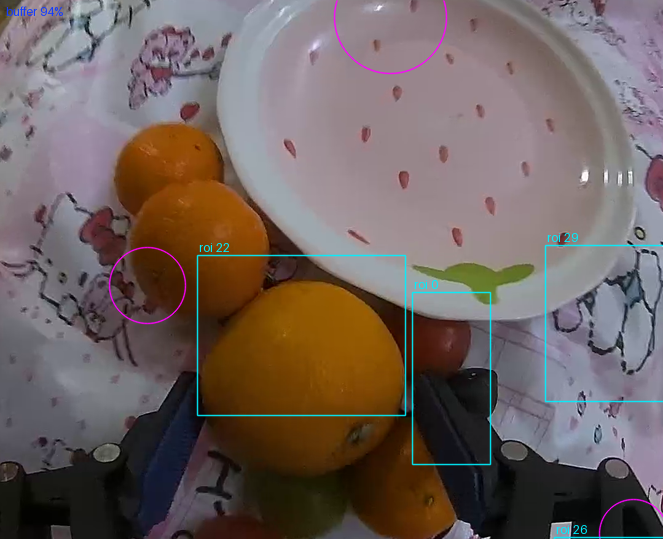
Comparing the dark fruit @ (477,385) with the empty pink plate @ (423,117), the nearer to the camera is the dark fruit.
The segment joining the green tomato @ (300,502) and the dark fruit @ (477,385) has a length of 0.071 m.
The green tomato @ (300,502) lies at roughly 0.104 m from the camera.
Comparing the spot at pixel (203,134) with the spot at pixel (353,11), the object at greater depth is the spot at pixel (353,11).
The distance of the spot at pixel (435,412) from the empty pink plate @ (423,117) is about 0.134 m.
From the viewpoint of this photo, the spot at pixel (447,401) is 0.090 m away.
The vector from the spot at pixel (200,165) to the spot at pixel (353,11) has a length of 0.125 m.
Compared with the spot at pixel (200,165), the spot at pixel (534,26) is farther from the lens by 0.039 m.
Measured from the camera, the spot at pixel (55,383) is 0.115 m away.
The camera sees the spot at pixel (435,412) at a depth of 0.091 m.
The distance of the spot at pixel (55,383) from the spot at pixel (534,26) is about 0.296 m.
